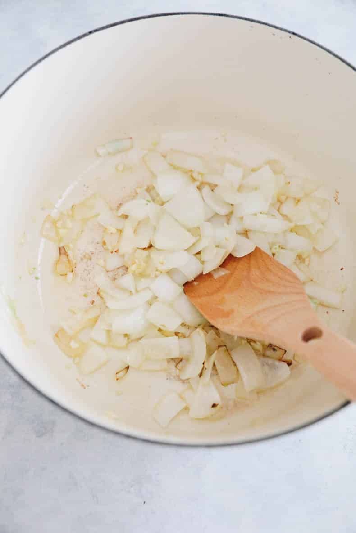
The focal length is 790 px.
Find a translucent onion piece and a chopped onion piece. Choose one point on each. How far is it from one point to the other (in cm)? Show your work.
Translucent onion piece: at (195, 356), depth ≈ 48.5 cm
Chopped onion piece: at (248, 366), depth ≈ 48.2 cm
Difference across the image ≈ 3.3 cm
Depth difference = 48.5 - 48.2 = 0.3 cm
Straight-line distance = √(difference across the image² + depth difference²) = √(3.3² + 0.3²) = 3.3 cm
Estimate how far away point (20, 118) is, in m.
0.480
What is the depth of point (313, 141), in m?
0.531
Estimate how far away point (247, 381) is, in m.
0.478
